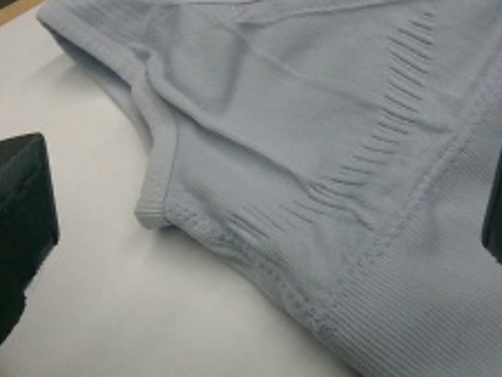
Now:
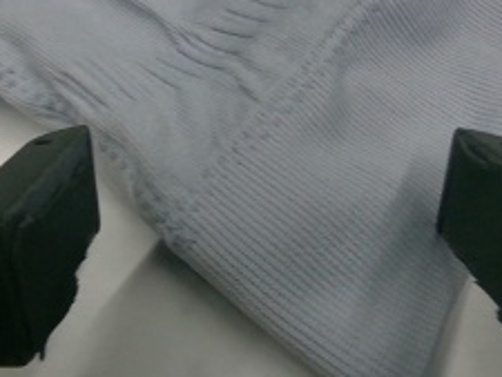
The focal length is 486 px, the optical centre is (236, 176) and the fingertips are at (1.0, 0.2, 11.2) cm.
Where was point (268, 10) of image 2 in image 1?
[372, 165]
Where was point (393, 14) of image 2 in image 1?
[468, 163]
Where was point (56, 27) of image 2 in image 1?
[224, 184]
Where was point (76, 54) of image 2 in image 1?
[242, 202]
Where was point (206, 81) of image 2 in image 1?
[332, 217]
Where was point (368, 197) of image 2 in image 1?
[463, 297]
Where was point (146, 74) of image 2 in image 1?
[289, 214]
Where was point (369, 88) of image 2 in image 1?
[455, 217]
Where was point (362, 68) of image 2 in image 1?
[448, 203]
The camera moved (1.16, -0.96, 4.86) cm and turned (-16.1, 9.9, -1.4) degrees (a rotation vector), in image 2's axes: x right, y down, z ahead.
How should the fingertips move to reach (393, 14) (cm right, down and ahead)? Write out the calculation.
Same point in image 1: (468, 163)
Lens distortion: small, but the parallax is too slight for a reliable depth
Depth by eye ≈ 12.4 cm
Right of the camera = (x − centre x) × depth ÷ focal length = (393 − 236) × 12.4 ÷ 486 = 4.0 cm
Down from the camera = (y − centre y) × depth ÷ focal length = (14 − 176) × 12.4 ÷ 486 = -4.1 cm
Offset = (right, down, depth) − fingertips = (4.0, -4.1, 12.4) − (1.0, 0.2, 11.2) = (3.0, -4.3, 1.2) cm
Between the fingers? no
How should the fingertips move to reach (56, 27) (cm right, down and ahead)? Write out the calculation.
Same point in image 1: (224, 184)
Lens distortion: small
Corrected for the turn = (224, 184) rotated by (16.1, -9.9, 1.4) degrees = (138, 41)
Disparity in x = 138 − 56 = 82 px
Pixels from centre = 138 − 236 = -98 px
Depth = (focal length × move right − pixels from centre × move ahead) ÷ disparity = (486 × 1.16 − (-98) × 4.86) ÷ 82 = (563.76 − (-476.28)) ÷ 82 = 1040.04 ÷ 82 = 12.7 cm
Right of the camera = (x − centre x) × depth ÷ focal length = (56 − 236) × 12.7 ÷ 486 = -4.7 cm
Down from the camera = (y − centre y) × depth ÷ focal length = (27 − 176) × 12.7 ÷ 486 = -3.9 cm
Offset = (right, down, depth) − fingertips = (-4.7, -3.9, 12.7) − (1.0, 0.2, 11.2) = (-5.7, -4.1, 1.5) cm
Between the fingers? no
